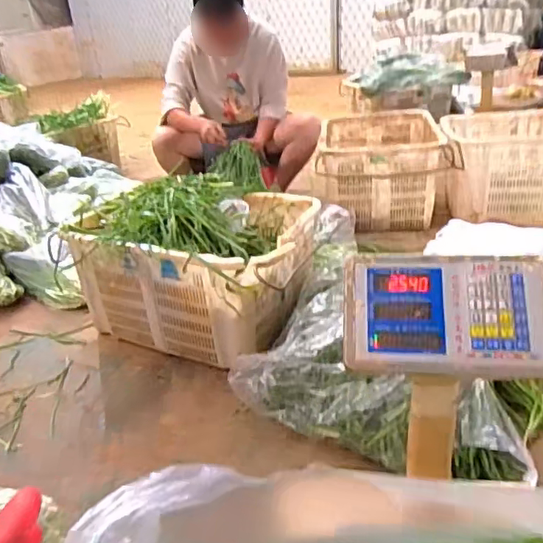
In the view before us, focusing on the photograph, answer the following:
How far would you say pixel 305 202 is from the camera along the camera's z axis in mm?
1560

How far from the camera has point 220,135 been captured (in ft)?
6.794

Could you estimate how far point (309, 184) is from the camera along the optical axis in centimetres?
221.3

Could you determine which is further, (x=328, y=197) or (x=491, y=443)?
(x=328, y=197)

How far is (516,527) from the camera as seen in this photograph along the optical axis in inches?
26.20

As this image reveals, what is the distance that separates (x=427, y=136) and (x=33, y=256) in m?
1.638

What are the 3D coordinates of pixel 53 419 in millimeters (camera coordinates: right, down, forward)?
(-534, 360, 1286)

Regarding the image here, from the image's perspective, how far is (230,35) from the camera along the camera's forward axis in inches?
82.06

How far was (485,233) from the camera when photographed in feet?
5.259

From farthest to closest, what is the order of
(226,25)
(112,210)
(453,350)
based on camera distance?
1. (226,25)
2. (112,210)
3. (453,350)

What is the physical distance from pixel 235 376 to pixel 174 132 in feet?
3.938

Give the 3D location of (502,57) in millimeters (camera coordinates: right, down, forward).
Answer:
(1016, -953, 2602)

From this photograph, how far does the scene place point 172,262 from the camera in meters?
1.330

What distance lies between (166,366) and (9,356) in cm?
47.8

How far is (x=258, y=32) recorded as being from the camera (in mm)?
2107

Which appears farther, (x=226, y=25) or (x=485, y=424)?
(x=226, y=25)

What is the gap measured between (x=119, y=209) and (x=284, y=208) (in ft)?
1.588

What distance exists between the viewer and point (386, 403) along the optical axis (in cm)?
110.5

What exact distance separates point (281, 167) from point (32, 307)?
1.113 metres

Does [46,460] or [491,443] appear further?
[46,460]

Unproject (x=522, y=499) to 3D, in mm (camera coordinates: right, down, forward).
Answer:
(294, 271, 682)

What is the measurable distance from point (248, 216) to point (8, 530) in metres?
1.351

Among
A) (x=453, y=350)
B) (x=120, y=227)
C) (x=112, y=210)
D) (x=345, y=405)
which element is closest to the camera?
(x=453, y=350)
